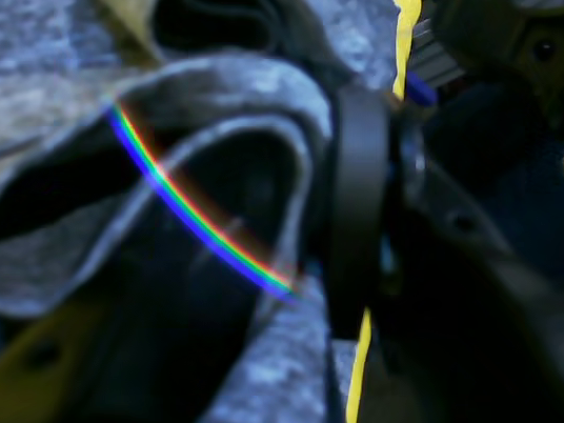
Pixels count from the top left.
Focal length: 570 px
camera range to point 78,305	7 centimetres
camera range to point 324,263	10 centimetres
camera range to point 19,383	6 centimetres
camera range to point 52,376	6 centimetres
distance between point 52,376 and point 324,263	5 centimetres
